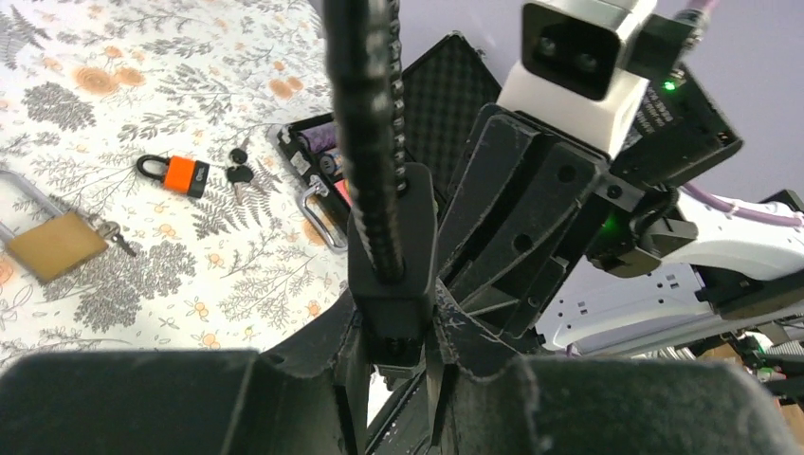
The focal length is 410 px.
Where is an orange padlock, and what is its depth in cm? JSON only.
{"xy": [182, 179], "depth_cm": 46.5}
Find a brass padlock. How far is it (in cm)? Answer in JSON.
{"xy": [51, 248], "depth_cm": 35.8}
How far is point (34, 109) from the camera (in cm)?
41.5
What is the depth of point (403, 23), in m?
0.814
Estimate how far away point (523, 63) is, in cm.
18.2
